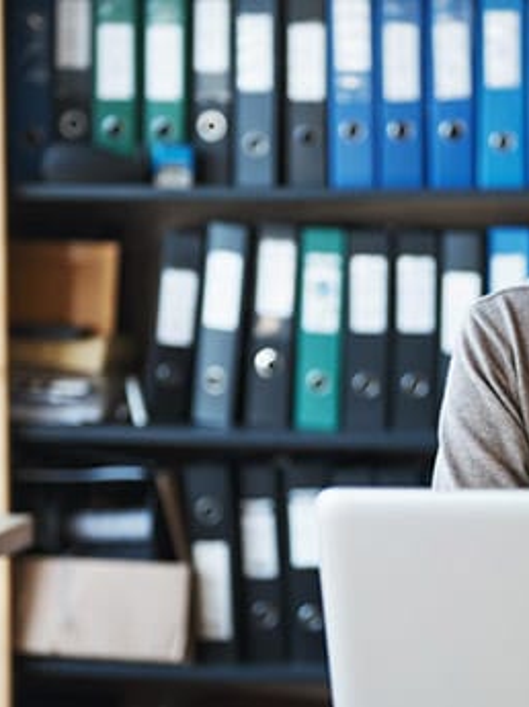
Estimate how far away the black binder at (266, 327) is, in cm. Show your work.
Edge pixels: (276, 224), (266, 428)
True span: about 33.9 cm
Span in the image = sqrt((276 - 266)^2 + (428 - 224)^2) = 204 px
Focal length: about 1690 px
Distance = focal length * true span / span in the image = 1690 * 33.9 / 204 = 280.8 cm
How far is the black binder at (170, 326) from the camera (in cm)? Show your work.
Edge pixels: (181, 228), (165, 425)
True span: about 33.2 cm
Span in the image = sqrt((181 - 165)^2 + (425 - 228)^2) = 198 px
Distance = focal length * true span / span in the image = 1690 * 33.2 / 198 = 283.4 cm
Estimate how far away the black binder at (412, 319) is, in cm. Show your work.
Edge pixels: (418, 230), (413, 431)
True span: about 32.9 cm
Span in the image = sqrt((418 - 413)^2 + (431 - 230)^2) = 201 px
Distance = focal length * true span / span in the image = 1690 * 32.9 / 201 = 276.6 cm
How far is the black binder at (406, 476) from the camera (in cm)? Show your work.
Edge pixels: (375, 473), (431, 475)
True span: about 9.5 cm
Span in the image = sqrt((431 - 375)^2 + (475 - 473)^2) = 56 px
Distance = focal length * true span / span in the image = 1690 * 9.5 / 56 = 286.7 cm
